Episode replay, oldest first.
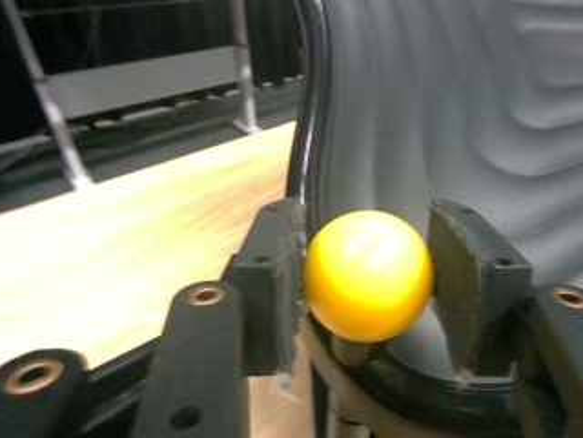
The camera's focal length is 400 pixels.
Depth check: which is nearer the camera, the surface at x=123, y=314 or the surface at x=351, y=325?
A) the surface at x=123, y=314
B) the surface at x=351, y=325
B) the surface at x=351, y=325
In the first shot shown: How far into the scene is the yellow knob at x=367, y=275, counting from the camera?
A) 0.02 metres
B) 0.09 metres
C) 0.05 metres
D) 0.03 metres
B) 0.09 metres
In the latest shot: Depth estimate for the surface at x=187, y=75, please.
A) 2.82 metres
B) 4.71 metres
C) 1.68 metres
C) 1.68 metres
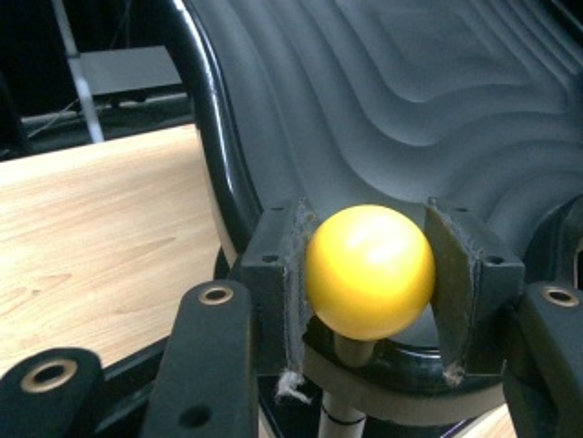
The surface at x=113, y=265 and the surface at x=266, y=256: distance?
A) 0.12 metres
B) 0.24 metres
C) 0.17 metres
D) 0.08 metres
B) 0.24 metres
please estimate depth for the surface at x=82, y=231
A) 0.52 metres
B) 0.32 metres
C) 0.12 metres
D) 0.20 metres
B) 0.32 metres
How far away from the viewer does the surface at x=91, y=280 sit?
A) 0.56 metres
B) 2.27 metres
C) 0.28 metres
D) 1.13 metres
C) 0.28 metres
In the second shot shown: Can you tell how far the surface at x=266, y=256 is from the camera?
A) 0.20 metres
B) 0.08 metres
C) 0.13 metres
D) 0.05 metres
B) 0.08 metres
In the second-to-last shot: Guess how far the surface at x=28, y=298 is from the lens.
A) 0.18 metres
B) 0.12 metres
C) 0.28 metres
C) 0.28 metres
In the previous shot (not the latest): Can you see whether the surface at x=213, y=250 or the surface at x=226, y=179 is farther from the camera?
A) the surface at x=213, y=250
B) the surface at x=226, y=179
B) the surface at x=226, y=179
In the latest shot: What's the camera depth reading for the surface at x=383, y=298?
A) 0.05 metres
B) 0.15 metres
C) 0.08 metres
C) 0.08 metres
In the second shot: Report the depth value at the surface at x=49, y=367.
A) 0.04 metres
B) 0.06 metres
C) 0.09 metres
B) 0.06 metres
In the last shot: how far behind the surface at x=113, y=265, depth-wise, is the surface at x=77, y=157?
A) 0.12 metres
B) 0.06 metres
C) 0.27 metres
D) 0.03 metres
A) 0.12 metres
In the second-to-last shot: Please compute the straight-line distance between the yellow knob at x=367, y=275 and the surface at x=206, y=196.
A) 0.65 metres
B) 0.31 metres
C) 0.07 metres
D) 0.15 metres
B) 0.31 metres
